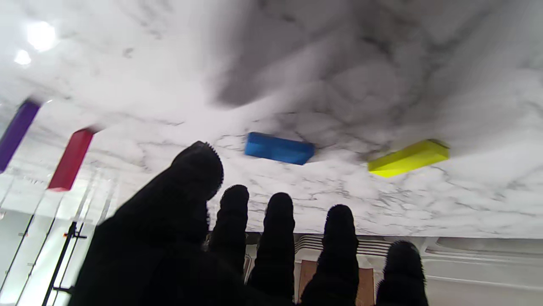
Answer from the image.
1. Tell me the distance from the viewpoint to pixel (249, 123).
about 13.5 centimetres
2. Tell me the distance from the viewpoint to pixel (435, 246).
about 45.1 centimetres
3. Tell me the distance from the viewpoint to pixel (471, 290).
about 40.3 centimetres
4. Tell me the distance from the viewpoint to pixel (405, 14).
about 7.0 centimetres
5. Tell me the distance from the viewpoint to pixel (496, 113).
about 10.7 centimetres
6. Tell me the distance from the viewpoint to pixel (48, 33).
about 8.8 centimetres
